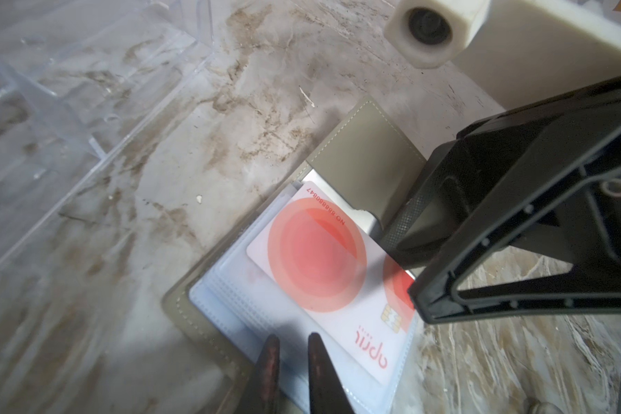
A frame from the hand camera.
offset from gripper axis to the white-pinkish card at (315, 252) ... 1.0 cm to the right; 2.0 cm up.
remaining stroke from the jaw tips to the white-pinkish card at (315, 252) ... 3.2 cm.
